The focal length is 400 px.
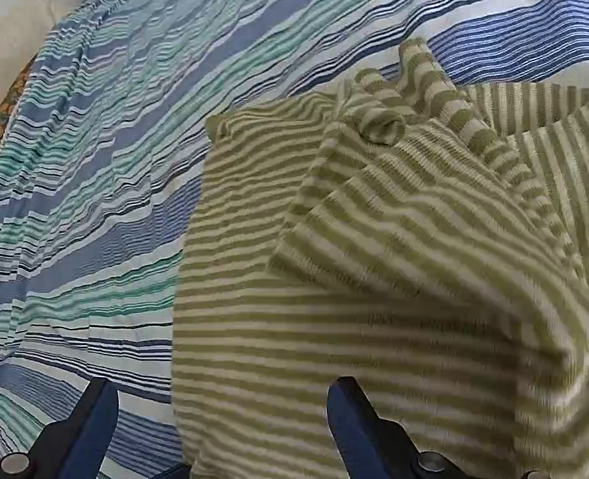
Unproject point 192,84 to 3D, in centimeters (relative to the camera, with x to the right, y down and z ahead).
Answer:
(-12.2, -20.1, 47.0)

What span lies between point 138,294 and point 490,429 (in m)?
0.311

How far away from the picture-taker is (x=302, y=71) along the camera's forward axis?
0.991 ft

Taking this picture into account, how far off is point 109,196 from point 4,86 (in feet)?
3.305

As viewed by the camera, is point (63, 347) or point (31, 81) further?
point (31, 81)

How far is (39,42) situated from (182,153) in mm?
1339

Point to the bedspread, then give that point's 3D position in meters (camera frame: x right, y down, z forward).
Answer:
[215, 2], at (-0.118, -0.421, 0.600)

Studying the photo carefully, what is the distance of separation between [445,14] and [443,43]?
0.101 feet

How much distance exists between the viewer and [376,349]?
157 millimetres

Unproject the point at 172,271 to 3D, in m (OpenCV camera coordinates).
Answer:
(-0.099, 0.026, 0.312)

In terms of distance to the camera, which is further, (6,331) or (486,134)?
(6,331)

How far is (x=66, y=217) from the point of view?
63.5cm

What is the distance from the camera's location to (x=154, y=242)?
360mm

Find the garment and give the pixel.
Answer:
[407, 291]

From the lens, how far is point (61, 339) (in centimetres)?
44.4

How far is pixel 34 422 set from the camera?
0.409 m

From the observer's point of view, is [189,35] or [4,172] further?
[4,172]

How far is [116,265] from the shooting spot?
0.408 m

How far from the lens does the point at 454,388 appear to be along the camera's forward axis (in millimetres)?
133
